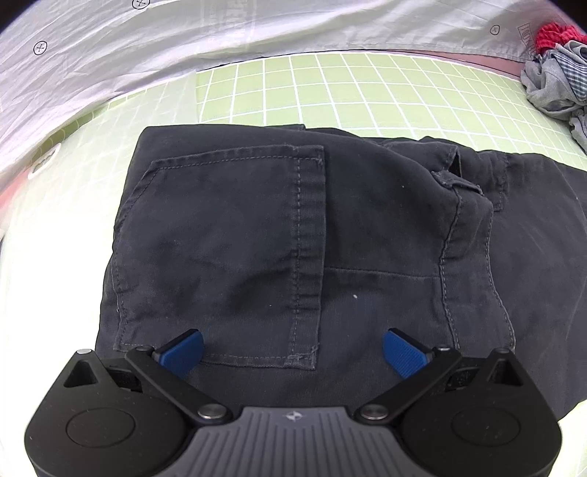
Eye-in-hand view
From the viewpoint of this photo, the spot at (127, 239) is 14.9 centimetres away.
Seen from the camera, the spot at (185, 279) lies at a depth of 14.9 centimetres.
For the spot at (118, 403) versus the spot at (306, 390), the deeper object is the spot at (306, 390).
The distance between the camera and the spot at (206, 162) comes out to 13.7 centimetres.
